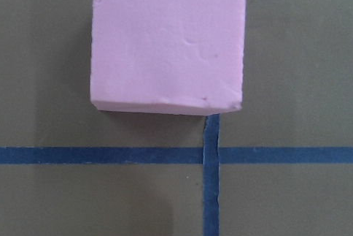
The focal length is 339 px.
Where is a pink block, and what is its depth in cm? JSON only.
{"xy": [166, 36], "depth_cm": 13.6}
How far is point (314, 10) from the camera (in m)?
0.199
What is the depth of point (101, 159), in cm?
19.4
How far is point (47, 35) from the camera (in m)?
0.191
